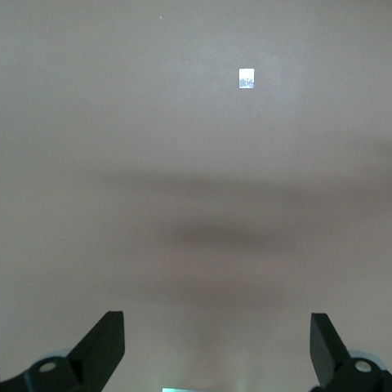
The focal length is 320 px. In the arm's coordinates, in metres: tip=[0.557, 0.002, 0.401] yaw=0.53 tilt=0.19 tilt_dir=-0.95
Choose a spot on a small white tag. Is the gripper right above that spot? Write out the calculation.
Small white tag: at (247, 78)
Where the gripper would land: (228, 170)
Gap right in the image: about 0.036 m
Gap up in the image: about 0.150 m
Image right, in the arm's axes = (cos(yaw), sin(yaw)) = (cos(0.53), sin(0.53)) = (0.863, 0.506)
Image up, in the arm's axes = (-sin(yaw), cos(yaw)) = (-0.506, 0.863)
Move = gap right * image right + gap up * image up = 0.036 * (0.863, 0.506) + 0.150 * (-0.506, 0.863) = (-0.045, 0.148) m
New position = tip + move = (0.557, 0.002) + (-0.045, 0.148) = (0.512, 0.150) m
Distance to move = sqrt((-0.045)^2 + 0.148^2) = 0.155 m
Lined up (within 0.02 m)? 0.155 >= 0.02, so no
